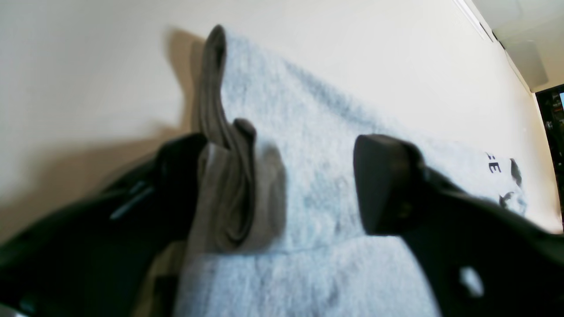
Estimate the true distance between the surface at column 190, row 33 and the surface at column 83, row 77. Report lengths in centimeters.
~5.4 cm.
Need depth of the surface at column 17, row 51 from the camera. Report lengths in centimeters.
~8.5 cm.
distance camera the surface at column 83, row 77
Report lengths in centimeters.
~9.5 cm.
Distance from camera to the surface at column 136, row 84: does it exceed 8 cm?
Yes.
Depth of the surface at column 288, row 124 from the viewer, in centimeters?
~14.8 cm.
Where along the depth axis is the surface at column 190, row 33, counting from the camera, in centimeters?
~12.4 cm.
